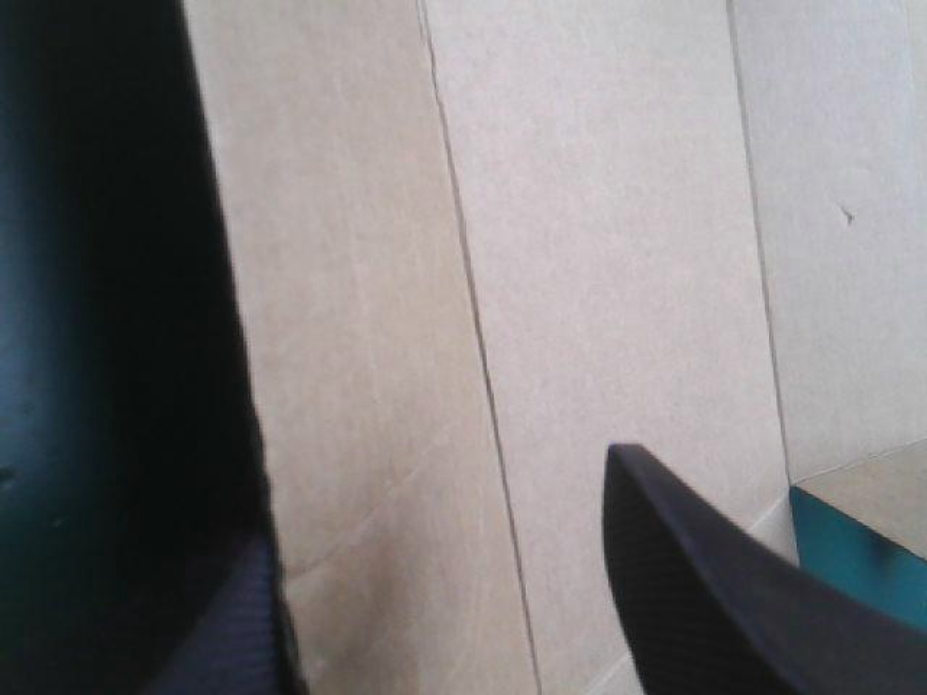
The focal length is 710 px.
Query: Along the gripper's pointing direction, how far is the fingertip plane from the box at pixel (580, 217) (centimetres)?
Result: 11.7 centimetres
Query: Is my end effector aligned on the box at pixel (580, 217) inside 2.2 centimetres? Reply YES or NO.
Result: NO
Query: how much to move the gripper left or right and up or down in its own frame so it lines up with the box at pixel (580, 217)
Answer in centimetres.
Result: right by 3.8 centimetres; up by 2.1 centimetres
